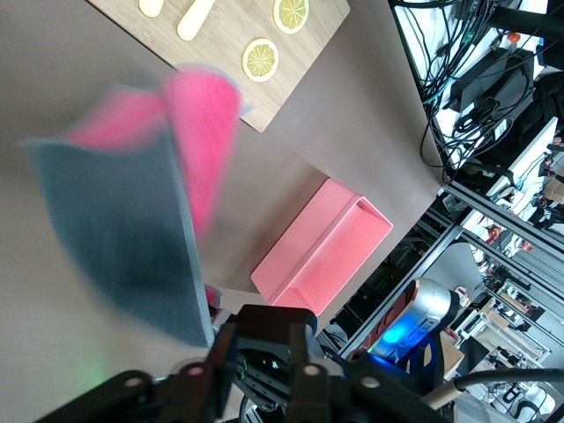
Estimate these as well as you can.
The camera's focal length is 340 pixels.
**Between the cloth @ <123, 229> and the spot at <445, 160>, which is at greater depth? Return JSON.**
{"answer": "spot at <445, 160>"}

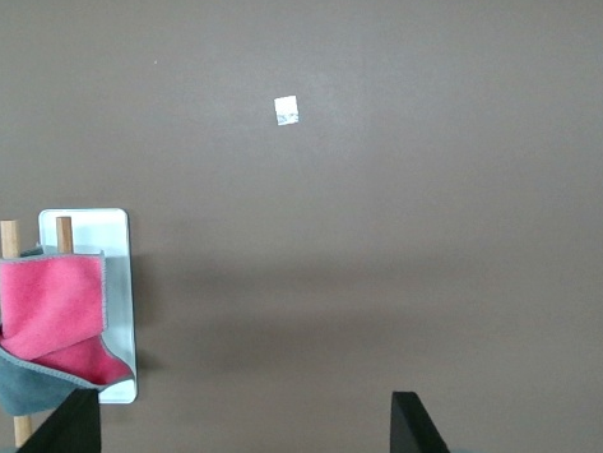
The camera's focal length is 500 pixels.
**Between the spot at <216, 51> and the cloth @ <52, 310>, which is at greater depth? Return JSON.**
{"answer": "spot at <216, 51>"}

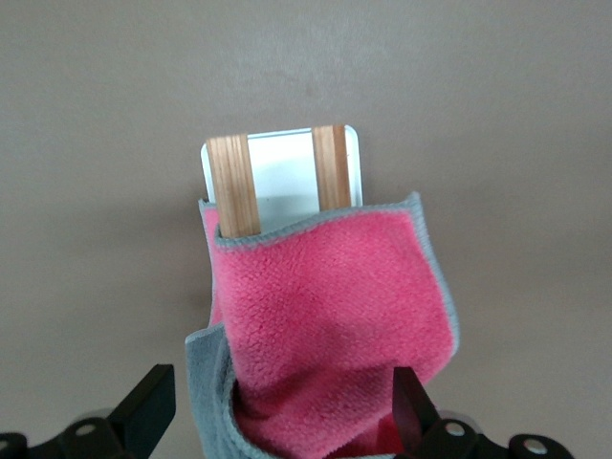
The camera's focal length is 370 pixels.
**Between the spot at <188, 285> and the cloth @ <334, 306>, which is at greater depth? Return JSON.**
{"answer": "spot at <188, 285>"}

